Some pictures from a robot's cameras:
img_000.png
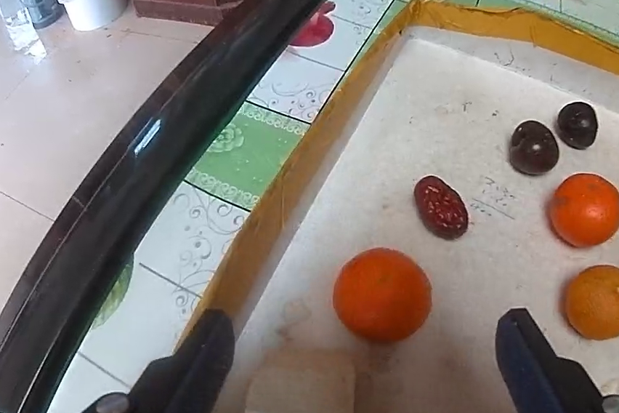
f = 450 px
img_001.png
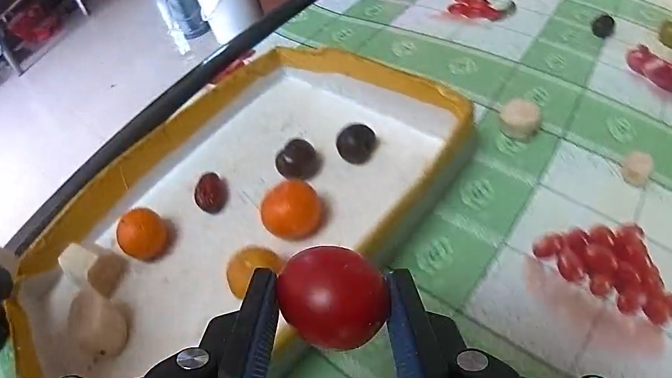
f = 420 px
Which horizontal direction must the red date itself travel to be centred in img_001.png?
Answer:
Right
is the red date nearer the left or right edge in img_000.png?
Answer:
Right
